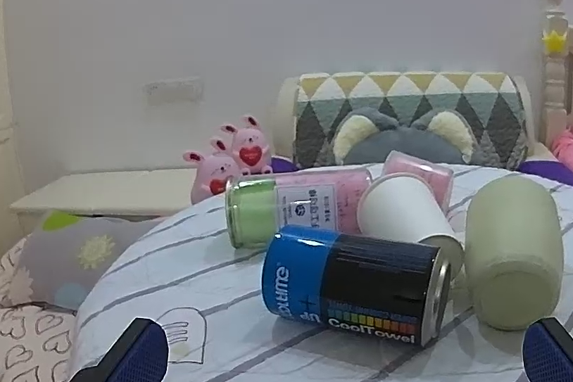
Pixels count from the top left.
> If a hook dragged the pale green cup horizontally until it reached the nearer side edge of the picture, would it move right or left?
right
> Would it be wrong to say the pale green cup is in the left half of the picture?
yes
